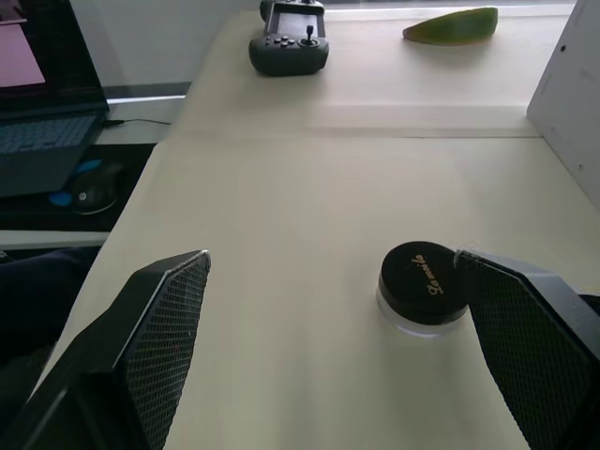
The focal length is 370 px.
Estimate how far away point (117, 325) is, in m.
0.063
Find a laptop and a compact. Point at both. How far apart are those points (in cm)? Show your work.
Laptop: pixel (47, 131), depth: about 67.3 cm
Compact: pixel (422, 286), depth: about 19.8 cm
Difference across the image: about 56.7 cm
Depth difference = 67.3 - 19.8 = 47.5 cm
Distance = sqrt(difference across the image^2 + depth difference^2) = sqrt(56.7^2 + 47.5^2) = 74.0 cm
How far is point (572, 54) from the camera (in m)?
0.297
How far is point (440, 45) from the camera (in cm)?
50.3
